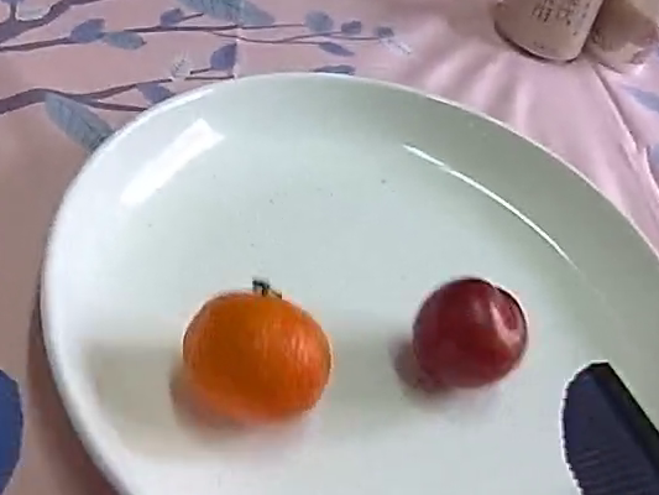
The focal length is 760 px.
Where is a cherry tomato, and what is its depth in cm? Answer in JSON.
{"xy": [470, 333], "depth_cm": 24.9}
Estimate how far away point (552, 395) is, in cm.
27.8
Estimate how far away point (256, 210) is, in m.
0.315
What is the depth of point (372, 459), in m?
0.242
